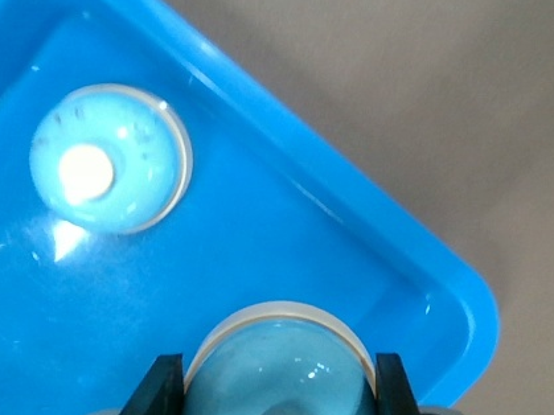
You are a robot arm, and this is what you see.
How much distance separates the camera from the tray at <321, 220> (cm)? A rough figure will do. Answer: It's roughly 24cm from the lens.
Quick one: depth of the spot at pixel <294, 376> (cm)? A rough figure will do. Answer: Maybe 14cm.
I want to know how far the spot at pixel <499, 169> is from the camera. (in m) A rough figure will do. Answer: Around 0.24m.
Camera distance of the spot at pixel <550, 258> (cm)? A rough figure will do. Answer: Somewhere near 25cm.
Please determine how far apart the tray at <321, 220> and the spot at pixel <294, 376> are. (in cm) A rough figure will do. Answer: It comes to 11cm.
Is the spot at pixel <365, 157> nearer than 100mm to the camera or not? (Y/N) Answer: N.
